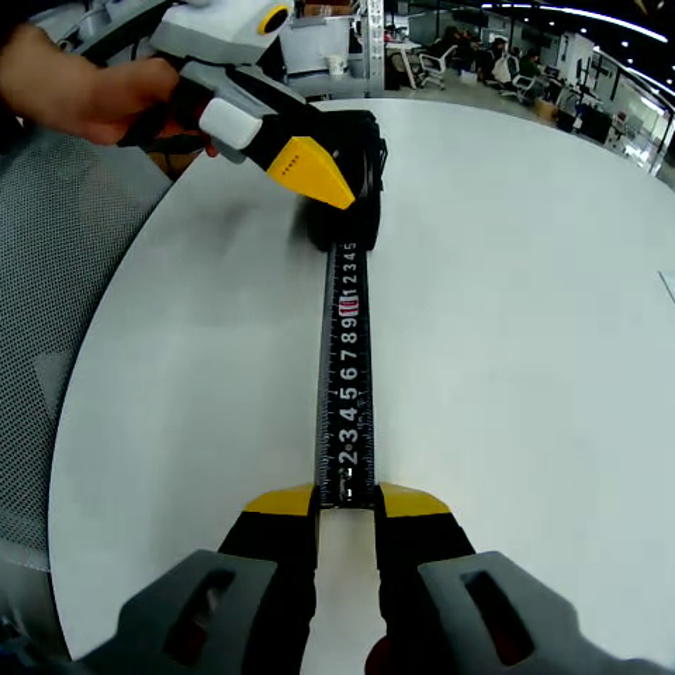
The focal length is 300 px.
**Question:** Checking: how far is the tape measure at [345, 467] from my camera right now? (Unit: cm)
**Answer:** 11.3cm.

**Question:** To grasp the tape measure at [345, 467], what opening width is needed? (Unit: cm)
**Answer:** 2.3cm.

